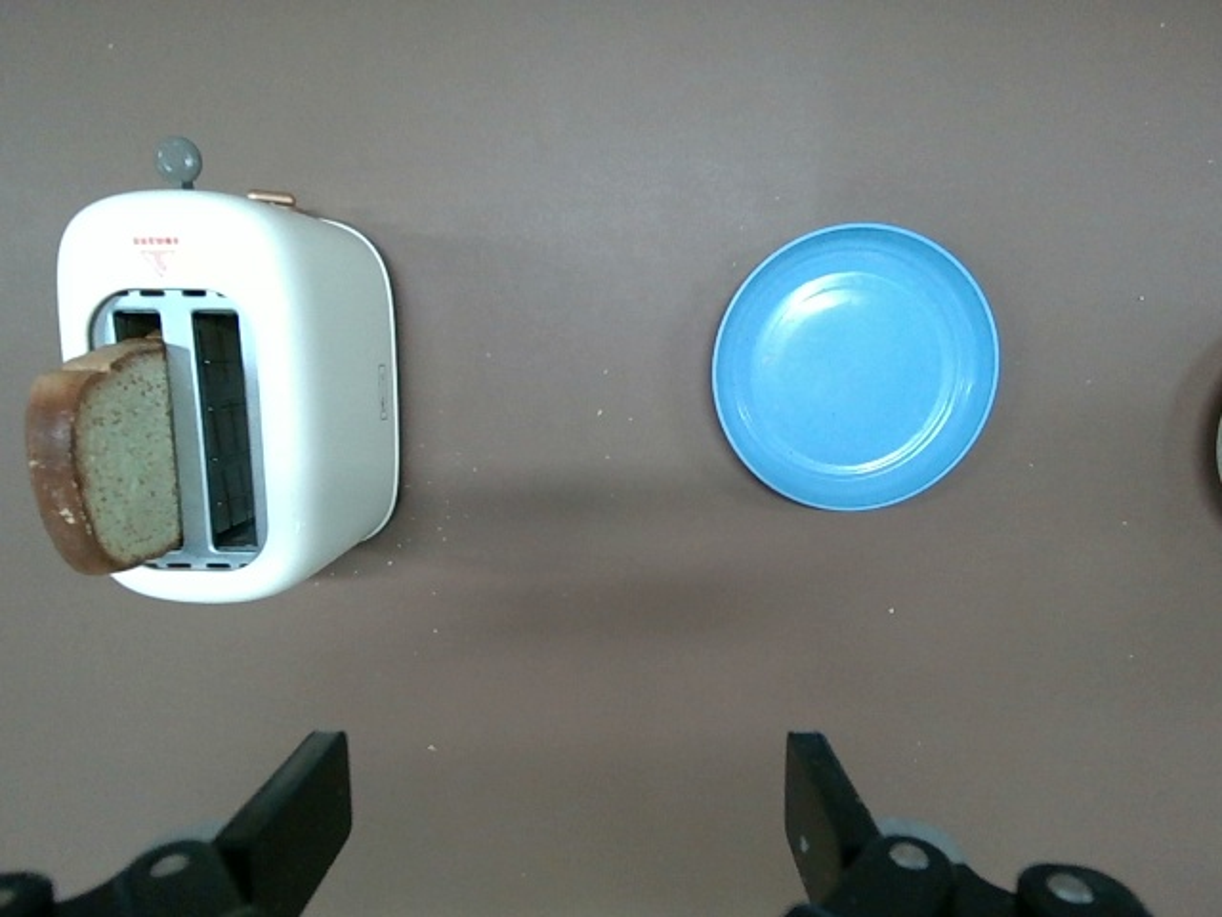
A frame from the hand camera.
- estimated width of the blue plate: 0.199 m
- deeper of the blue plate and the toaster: The blue plate
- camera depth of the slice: 0.335 m
